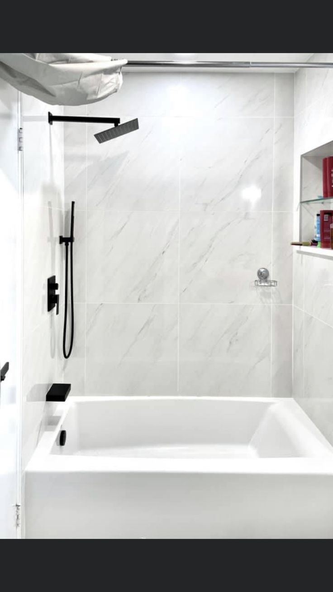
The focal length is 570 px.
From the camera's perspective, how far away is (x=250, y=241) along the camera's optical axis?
368cm

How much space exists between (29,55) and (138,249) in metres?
1.86

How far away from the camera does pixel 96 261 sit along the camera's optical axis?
12.1ft

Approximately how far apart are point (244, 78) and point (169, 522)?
8.70 feet

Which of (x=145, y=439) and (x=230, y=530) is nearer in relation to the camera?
(x=230, y=530)

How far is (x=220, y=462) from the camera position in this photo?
264 centimetres

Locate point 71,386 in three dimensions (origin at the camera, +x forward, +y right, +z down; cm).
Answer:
(374, -63, 60)

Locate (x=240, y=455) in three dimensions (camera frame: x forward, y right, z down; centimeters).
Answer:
(357, 47, 101)

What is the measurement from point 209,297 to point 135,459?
1.35 meters

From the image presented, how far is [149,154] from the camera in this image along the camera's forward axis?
11.9 feet

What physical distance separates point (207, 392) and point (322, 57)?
2135 mm

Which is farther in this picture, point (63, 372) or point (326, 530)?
point (63, 372)

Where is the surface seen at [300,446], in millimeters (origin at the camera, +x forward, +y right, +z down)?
(2971, 702, 790)

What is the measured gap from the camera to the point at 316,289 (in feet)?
10.3

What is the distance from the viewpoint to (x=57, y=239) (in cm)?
340

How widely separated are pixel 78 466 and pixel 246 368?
1.51 metres

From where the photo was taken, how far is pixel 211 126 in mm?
3619

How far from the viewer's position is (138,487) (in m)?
2.58

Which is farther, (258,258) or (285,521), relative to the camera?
(258,258)

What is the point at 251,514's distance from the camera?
102 inches

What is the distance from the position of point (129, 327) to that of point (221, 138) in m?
1.35
